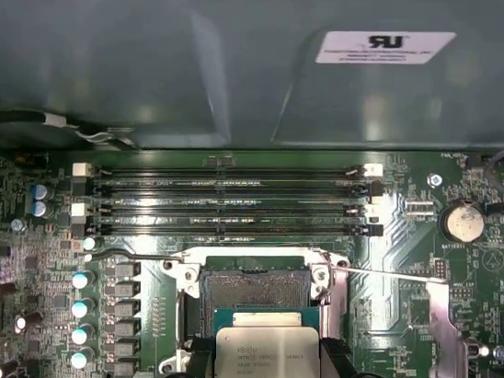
Prompt: Please compute the straight-line distance between the open socket at (257, 295) and the cpu at (267, 372). Report lengths in cm.
Response: 4.8 cm.

Prompt: How far from the camera would you say the cpu is? Report lengths in cm.
Response: 15.0 cm.

Prompt: Tell me how wide the coin battery is. Report lengths in cm.
Response: 2.3 cm.

